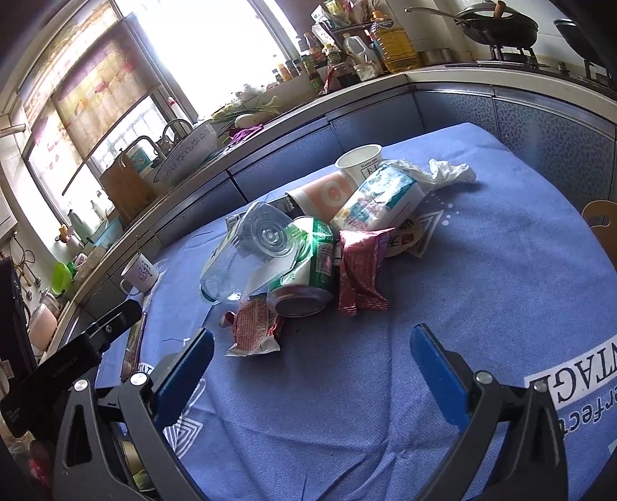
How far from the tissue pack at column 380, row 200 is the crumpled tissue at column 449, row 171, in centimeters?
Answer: They're about 10.7 cm apart.
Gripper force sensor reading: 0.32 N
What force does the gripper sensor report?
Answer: The gripper sensor reports a force of 0.32 N.
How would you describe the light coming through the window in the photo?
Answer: The light from the window is very bright and appears overexposed.
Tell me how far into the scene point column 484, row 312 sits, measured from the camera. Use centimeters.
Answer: The camera is 15.4 cm from point column 484, row 312.
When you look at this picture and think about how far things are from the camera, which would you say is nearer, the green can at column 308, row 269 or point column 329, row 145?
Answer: The green can at column 308, row 269, by the look of it.
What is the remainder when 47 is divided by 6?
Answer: The remainder is 5
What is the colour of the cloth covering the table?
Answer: Blue
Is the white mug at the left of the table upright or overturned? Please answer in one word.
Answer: Upright
